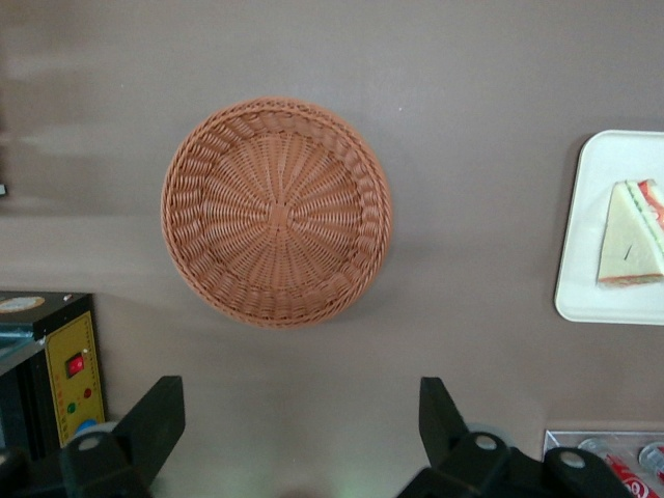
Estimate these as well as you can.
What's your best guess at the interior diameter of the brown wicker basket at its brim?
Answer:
0.28 m
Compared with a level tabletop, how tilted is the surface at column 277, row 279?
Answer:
5°
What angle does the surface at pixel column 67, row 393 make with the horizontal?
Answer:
89°
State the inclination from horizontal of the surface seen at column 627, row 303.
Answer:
2°
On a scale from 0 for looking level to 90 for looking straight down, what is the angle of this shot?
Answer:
78°
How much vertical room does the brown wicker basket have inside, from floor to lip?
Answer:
0.04 m
